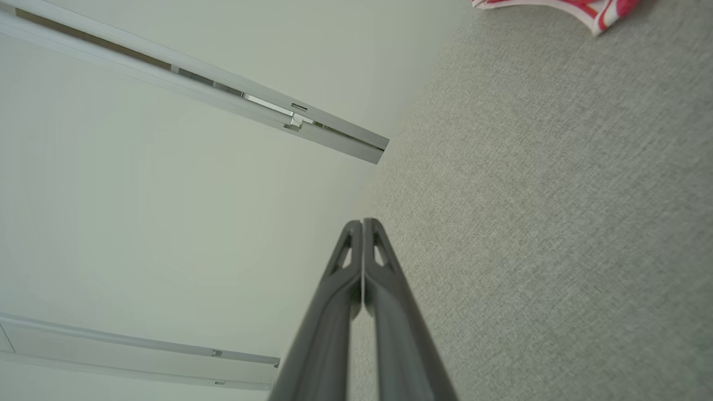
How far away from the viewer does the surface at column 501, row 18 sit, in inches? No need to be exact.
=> Around 10 in.
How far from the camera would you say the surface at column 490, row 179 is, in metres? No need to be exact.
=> Around 0.21 m.
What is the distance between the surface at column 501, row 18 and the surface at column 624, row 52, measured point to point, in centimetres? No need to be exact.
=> Around 13 cm.
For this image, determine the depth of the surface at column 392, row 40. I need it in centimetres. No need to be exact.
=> Around 63 cm.
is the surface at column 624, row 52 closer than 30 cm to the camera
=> Yes.
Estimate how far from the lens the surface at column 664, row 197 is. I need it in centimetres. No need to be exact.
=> Around 12 cm.
